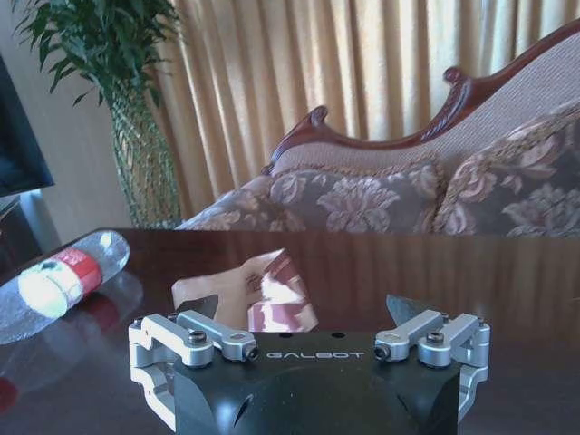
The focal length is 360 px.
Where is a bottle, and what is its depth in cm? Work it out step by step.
Pixel: (63, 280)
Edges: (42, 261), (73, 306)
Apparent span = √((73 - 42)² + (306 - 261)²) = 55 px
Physical span ≈ 6.0 cm
Distance from the camera = focal length × physical span / apparent span = 360 × 6.0 / 55 = 39.3 cm
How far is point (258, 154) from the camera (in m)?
2.47
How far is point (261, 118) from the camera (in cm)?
234.9
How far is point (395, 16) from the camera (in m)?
1.82
